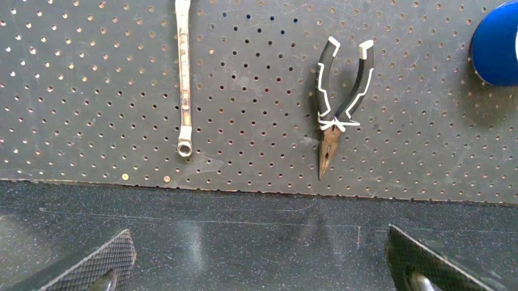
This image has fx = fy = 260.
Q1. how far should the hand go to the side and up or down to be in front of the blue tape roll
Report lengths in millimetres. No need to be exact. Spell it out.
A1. right: two hundred thirty-two millimetres, up: fifty-five millimetres

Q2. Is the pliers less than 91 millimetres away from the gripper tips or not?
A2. no

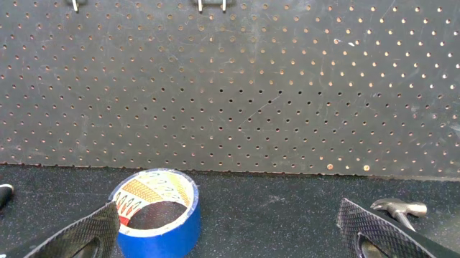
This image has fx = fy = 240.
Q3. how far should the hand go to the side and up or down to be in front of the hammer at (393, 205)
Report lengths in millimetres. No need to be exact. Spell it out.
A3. right: one hundred eighty-four millimetres, down: one hundred twenty-five millimetres

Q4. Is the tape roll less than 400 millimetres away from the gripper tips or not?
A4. yes

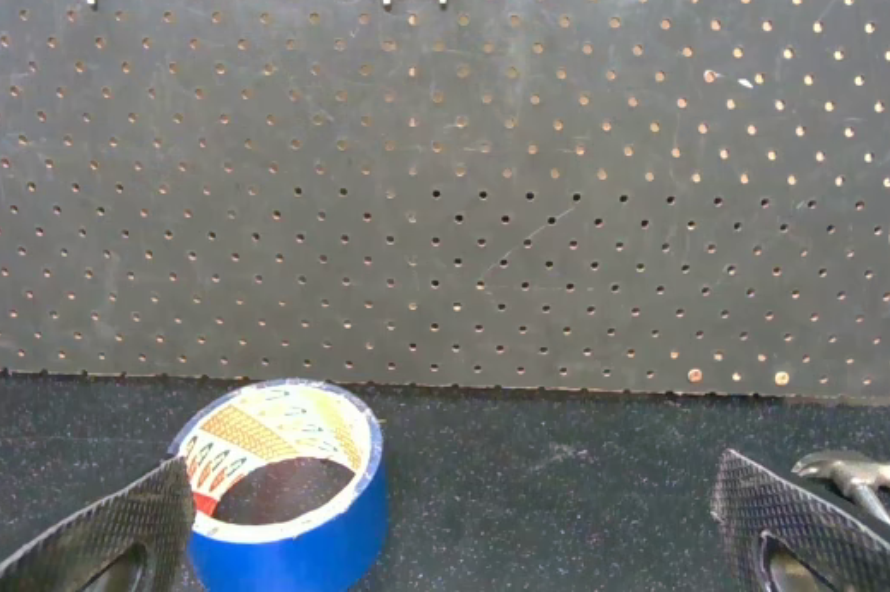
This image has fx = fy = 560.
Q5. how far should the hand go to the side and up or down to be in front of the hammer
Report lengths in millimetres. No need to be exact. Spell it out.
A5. right: one hundred eighty-three millimetres, down: one hundred twenty-six millimetres

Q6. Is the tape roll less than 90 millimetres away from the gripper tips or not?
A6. no

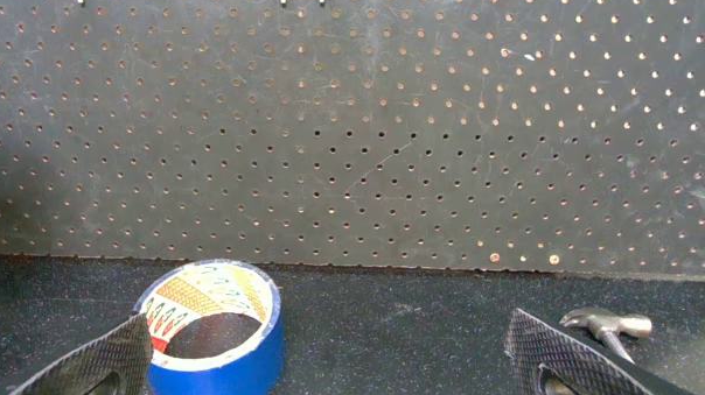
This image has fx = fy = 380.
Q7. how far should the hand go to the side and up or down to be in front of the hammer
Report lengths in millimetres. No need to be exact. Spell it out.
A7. right: one hundred eighty-six millimetres, down: one hundred twenty-five millimetres

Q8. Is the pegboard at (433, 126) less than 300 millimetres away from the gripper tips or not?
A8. yes

